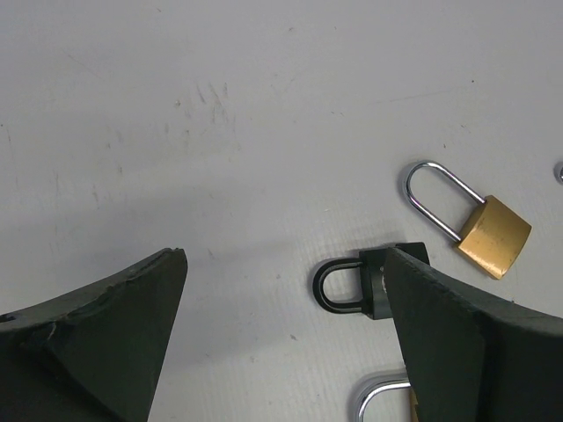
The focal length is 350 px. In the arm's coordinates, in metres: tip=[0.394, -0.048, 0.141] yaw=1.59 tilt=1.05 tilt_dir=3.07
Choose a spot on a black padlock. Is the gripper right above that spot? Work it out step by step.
Black padlock: pixel (370, 261)
Spot straight below the gripper: (260, 263)
Error right in the picture ≈ 0.080 m
Error up in the picture ≈ 0.001 m
Picture right, in the arm's axes = (cos(yaw), sin(yaw)) = (cos(1.59), sin(1.59)) = (-0.019, 1.000)
Picture up, in the arm's axes = (-sin(yaw), cos(yaw)) = (-1.000, -0.019)
Move = error right * picture right + error up * picture up = 0.080 * (-0.019, 1.000) + 0.001 * (-1.000, -0.019) = (-0.003, 0.080) m
Target = tip + move = (0.394, -0.048) + (-0.003, 0.080) = (0.391, 0.032) m
Length of the move = sqrt((-0.003)^2 + 0.080^2) = 0.080 m
Lined up (within 0.02 m)? 0.080 >= 0.02, so no
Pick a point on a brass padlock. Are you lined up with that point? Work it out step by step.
Brass padlock: pixel (493, 235)
Spot straight below the gripper: (260, 263)
Error right in the picture ≈ 0.190 m
Error up in the picture ≈ 0.024 m
Picture right, in the arm's axes = (cos(yaw), sin(yaw)) = (cos(1.59), sin(1.59)) = (-0.019, 1.000)
Picture up, in the arm's axes = (-sin(yaw), cos(yaw)) = (-1.000, -0.019)
Move = error right * picture right + error up * picture up = 0.190 * (-0.019, 1.000) + 0.024 * (-1.000, -0.019) = (-0.028, 0.190) m
Target = tip + move = (0.394, -0.048) + (-0.028, 0.190) = (0.366, 0.142) m
Length of the move = sqrt((-0.028)^2 + 0.190^2) = 0.192 m
Lined up (within 0.02 m)? 0.192 >= 0.02, so no
